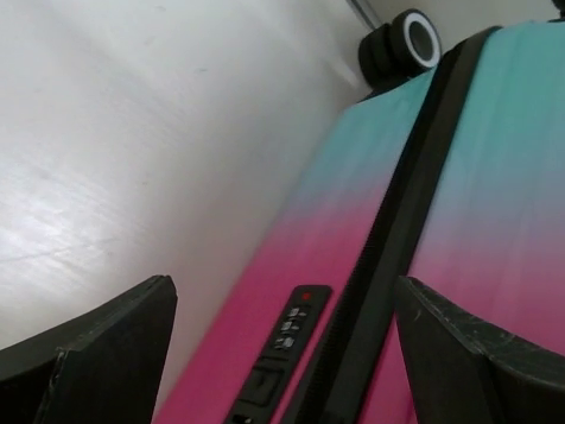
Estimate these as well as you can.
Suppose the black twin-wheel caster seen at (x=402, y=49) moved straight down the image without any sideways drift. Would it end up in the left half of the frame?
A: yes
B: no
B
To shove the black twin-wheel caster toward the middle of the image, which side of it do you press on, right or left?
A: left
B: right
B
